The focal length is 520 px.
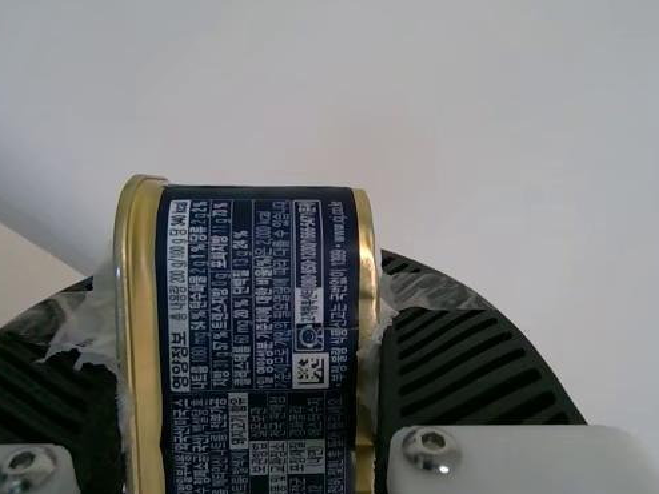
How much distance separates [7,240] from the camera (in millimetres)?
472

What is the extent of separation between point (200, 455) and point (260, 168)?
49.0 cm

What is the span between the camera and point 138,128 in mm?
513

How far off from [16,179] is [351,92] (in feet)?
1.164

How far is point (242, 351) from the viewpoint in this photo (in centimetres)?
9.8

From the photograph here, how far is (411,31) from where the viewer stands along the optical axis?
19.06 inches

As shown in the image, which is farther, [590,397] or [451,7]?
[590,397]

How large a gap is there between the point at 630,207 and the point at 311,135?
377 mm

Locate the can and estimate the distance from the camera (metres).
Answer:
(262, 375), 0.099 metres

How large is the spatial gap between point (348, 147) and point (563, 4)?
0.246m

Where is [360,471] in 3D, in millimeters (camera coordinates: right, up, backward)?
(6, -44, -103)

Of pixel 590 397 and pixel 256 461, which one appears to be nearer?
pixel 256 461

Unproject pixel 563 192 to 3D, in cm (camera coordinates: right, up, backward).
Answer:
(26.4, 6.1, -59.6)

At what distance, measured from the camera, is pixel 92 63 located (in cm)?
46.1

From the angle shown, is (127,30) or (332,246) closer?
(332,246)

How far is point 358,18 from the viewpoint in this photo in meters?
0.472

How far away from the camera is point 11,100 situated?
46.7cm

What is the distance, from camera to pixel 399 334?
9.8cm
